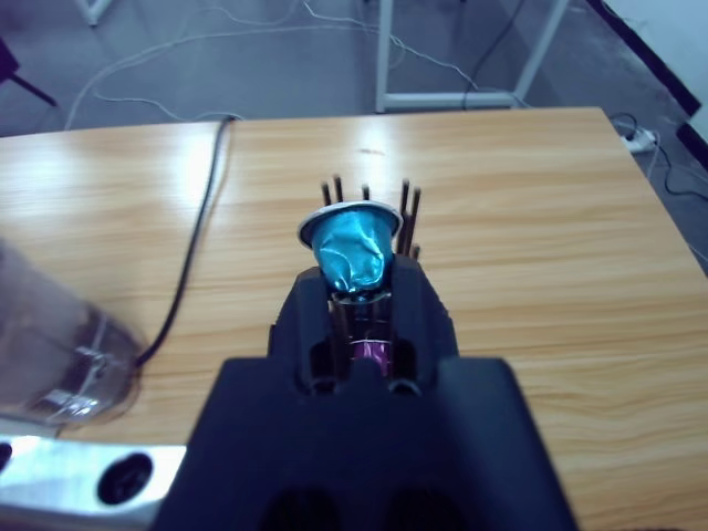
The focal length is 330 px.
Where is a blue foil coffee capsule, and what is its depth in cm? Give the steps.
Pixel: (347, 235)
Endpoints: (350, 202), (350, 292)
Apparent size = 292 - 202 = 90 px
Physical size ~ 2.9 cm
Distance = focal length * physical size / apparent size = 330 * 2.9 / 90 = 10.6 cm
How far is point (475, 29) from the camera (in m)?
2.133
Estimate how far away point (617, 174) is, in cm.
43.6
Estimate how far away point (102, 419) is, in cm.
28.0
